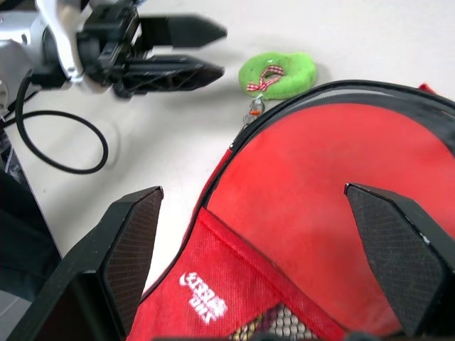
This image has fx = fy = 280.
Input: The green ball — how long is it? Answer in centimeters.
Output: Probably 7.4 cm.
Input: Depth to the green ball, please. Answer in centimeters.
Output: Approximately 25.3 cm.
